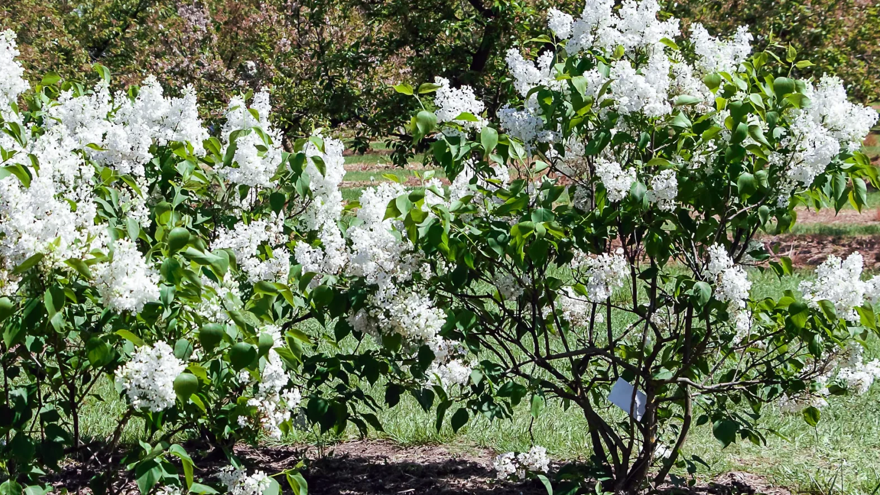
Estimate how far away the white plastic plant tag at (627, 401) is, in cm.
414.1
